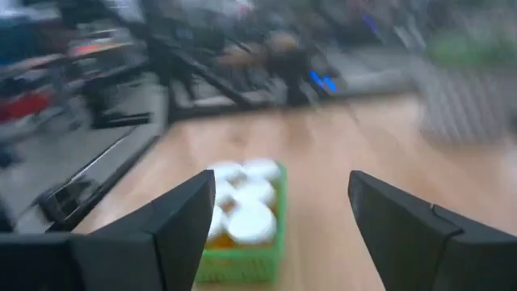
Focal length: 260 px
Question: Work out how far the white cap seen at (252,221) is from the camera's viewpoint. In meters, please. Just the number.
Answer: 0.238

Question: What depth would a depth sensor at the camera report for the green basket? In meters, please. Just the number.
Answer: 0.237

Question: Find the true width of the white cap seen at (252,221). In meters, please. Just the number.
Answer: 0.043

